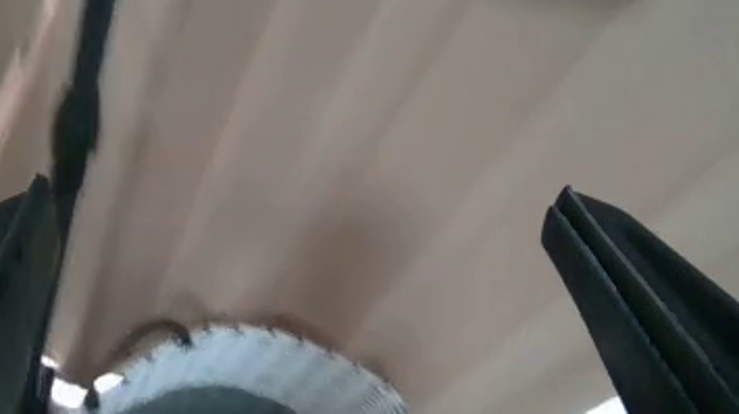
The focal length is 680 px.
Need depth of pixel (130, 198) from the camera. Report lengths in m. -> 0.748 m
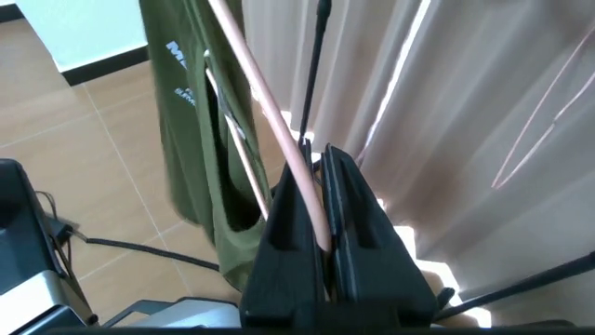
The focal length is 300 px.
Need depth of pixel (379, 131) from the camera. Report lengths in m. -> 1.033 m
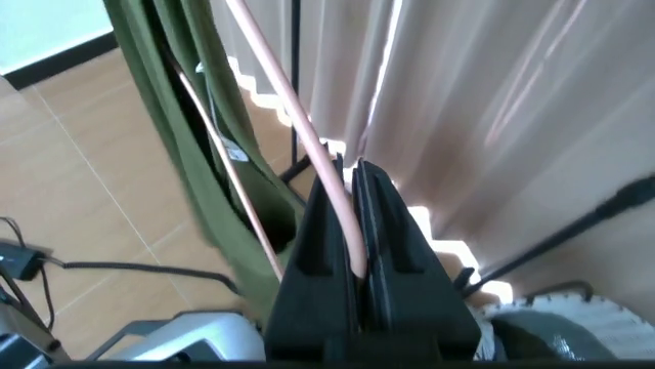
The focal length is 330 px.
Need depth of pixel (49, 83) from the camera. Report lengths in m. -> 1.573 m
